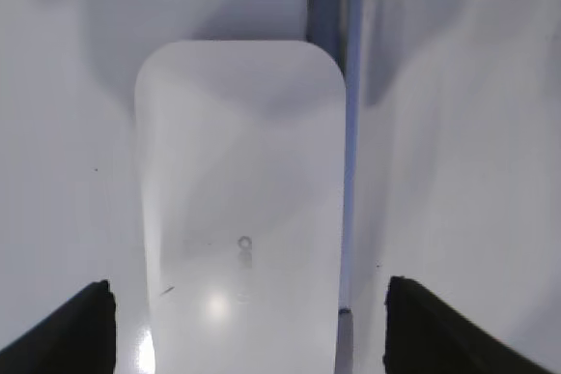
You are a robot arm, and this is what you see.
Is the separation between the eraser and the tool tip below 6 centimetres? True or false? True.
